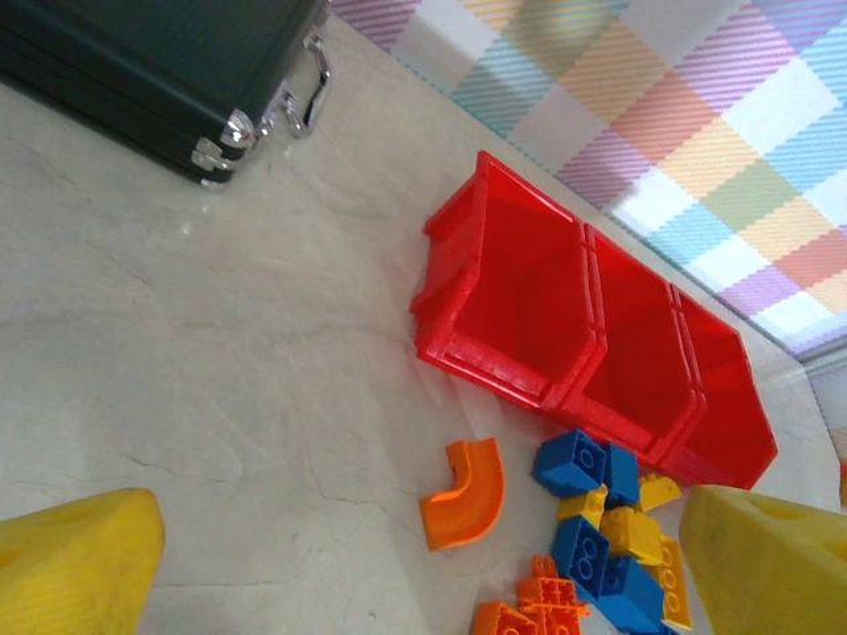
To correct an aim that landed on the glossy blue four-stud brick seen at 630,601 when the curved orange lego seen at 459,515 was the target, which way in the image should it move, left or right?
Left.
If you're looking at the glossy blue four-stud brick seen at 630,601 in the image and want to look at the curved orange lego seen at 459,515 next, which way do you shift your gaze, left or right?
Left.
